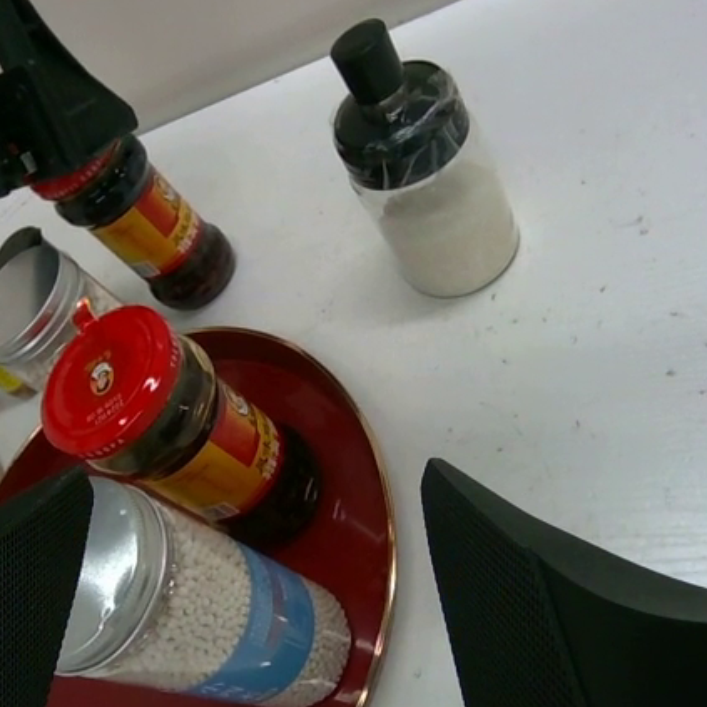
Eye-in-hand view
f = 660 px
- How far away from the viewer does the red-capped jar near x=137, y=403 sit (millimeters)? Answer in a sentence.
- Along the camera's viewing axis, the red-capped jar near x=137, y=403 is 240 mm out.
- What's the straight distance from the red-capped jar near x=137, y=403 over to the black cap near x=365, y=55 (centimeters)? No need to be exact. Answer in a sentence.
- distance from the red-capped jar near x=137, y=403 to the black cap near x=365, y=55 is roughly 16 cm
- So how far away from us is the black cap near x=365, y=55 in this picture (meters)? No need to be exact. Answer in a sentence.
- The estimated depth of the black cap near x=365, y=55 from the camera is 0.26 m.
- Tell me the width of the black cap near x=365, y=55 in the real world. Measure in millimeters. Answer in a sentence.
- The black cap near x=365, y=55 has a width of 23 mm.
